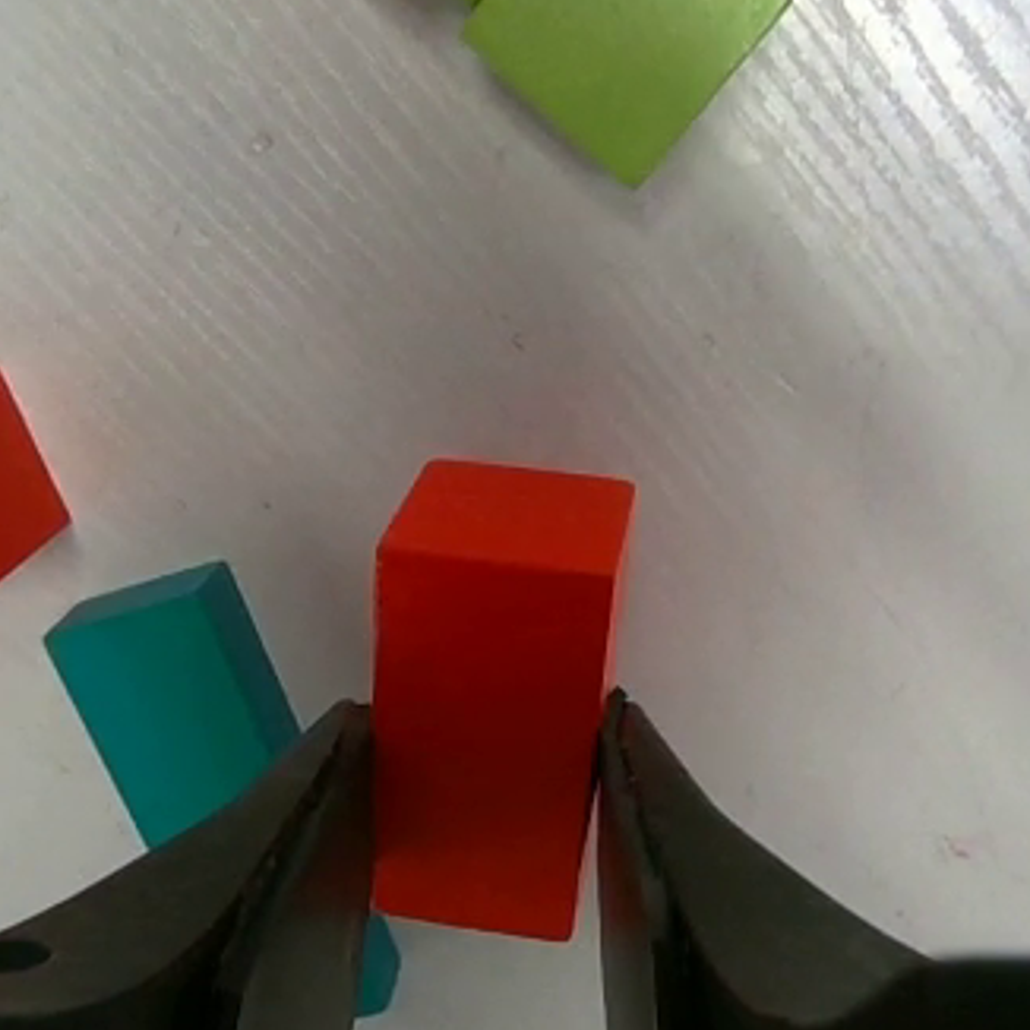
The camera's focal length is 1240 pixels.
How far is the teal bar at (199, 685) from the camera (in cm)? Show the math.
Real span ~ 2.8 cm
Opposite edges: (94, 738), (263, 654)
Span in pixels = sqrt((263 - 94)**2 + (738 - 654)**2) = 189 px
Distance = focal length * real span / span in pixels = 1240 * 2.8 / 189 = 18.4 cm
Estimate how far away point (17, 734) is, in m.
0.20
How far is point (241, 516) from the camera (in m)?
0.18
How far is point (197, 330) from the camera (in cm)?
16.8
